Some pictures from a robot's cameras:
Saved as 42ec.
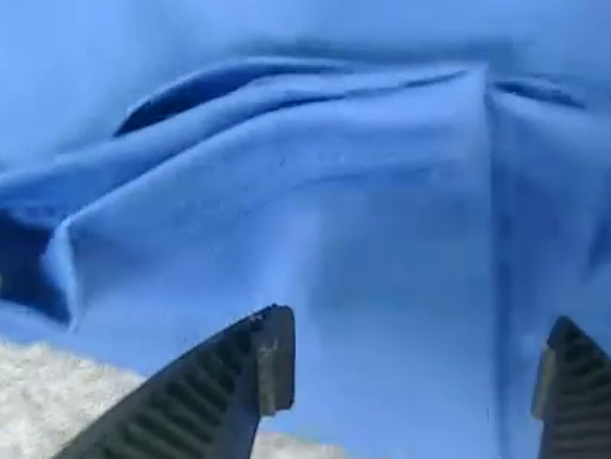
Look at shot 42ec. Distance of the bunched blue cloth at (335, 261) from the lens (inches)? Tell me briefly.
It's roughly 5.8 inches from the lens.

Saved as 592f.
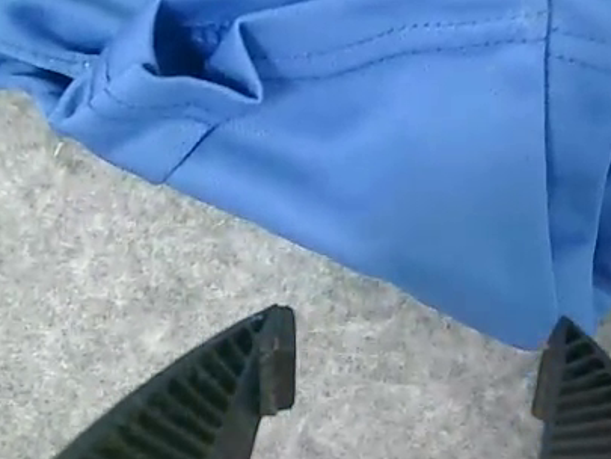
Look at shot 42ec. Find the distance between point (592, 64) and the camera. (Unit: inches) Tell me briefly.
Somewhere near 5.4 inches.

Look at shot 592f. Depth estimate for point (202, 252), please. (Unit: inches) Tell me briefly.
7.4 inches.

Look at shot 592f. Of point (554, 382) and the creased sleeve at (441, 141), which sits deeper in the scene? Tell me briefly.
The creased sleeve at (441, 141) is the more distant one.

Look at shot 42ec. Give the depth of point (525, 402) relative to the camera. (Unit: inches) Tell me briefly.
Close to 6.6 inches.

